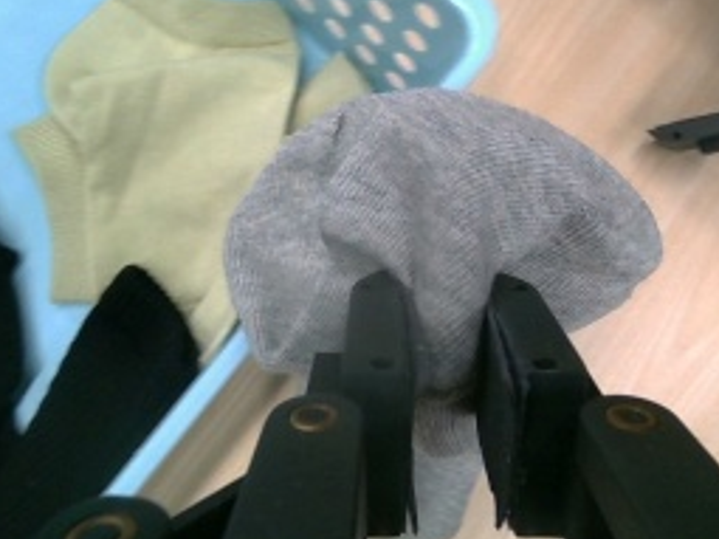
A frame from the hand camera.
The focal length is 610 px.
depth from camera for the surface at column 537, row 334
0.08 m

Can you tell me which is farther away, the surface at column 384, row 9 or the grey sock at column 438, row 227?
The surface at column 384, row 9

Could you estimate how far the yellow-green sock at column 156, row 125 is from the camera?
0.23 m

